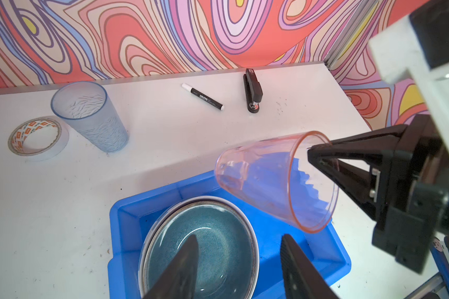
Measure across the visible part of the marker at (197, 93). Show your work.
Actual size ≈ 14.6 cm
Endpoints: (181, 84), (223, 108)
Apparent size = √((223 - 181)² + (108 - 84)²) = 48 px
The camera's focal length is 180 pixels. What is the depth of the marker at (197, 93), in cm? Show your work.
Depth = focal length · actual size / apparent size = 180 · 14.6 / 48 = 54.8 cm
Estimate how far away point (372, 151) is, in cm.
13.4
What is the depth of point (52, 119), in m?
0.403
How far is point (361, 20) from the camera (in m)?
0.642
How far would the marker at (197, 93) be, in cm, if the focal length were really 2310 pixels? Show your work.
Depth = focal length · actual size / apparent size = 2310 · 14.6 / 48 = 702.6 cm
